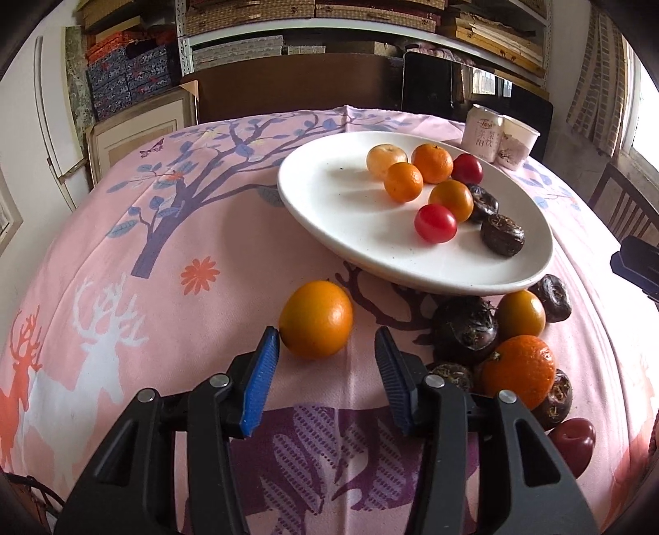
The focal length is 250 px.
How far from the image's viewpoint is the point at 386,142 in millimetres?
280

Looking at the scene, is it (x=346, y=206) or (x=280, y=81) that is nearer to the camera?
(x=346, y=206)

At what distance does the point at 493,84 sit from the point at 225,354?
8.749 ft

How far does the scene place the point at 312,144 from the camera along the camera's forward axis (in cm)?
24.2

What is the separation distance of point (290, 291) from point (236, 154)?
0.825 ft

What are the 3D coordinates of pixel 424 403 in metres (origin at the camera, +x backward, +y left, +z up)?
(-0.070, -0.032, -0.043)

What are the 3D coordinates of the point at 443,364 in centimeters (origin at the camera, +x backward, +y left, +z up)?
(-11.0, -5.8, -4.6)

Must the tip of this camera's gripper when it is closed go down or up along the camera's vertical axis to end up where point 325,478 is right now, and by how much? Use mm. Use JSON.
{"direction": "down", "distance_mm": 62}

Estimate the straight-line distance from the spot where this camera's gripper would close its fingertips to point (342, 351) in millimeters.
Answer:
13

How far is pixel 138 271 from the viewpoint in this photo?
0.168 meters

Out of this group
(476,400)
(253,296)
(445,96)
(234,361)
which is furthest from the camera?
(445,96)

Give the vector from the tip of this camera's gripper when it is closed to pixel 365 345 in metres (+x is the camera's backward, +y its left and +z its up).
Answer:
(-0.005, -0.022, -0.007)

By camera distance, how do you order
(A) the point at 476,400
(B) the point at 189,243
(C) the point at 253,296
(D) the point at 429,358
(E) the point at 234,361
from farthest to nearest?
1. (B) the point at 189,243
2. (C) the point at 253,296
3. (D) the point at 429,358
4. (E) the point at 234,361
5. (A) the point at 476,400

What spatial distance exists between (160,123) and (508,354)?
123.9cm

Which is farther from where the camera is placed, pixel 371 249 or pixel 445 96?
pixel 445 96

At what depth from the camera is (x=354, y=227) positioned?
189mm

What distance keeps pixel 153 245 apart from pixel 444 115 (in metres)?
2.537

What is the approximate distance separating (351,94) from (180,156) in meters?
0.848

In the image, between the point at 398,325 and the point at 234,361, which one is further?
the point at 398,325

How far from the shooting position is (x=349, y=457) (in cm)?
9.6

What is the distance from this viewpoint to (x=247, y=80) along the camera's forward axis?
0.784 m

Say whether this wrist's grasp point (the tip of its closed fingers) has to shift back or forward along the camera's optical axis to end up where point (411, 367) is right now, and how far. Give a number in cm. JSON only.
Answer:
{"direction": "back", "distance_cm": 4.5}

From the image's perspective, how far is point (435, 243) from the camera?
170 millimetres

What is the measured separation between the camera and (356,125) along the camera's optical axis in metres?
0.380

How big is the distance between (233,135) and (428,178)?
0.320 metres

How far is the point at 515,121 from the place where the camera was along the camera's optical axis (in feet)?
0.961

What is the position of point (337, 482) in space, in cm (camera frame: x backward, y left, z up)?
(-8.7, -0.5, -9.8)
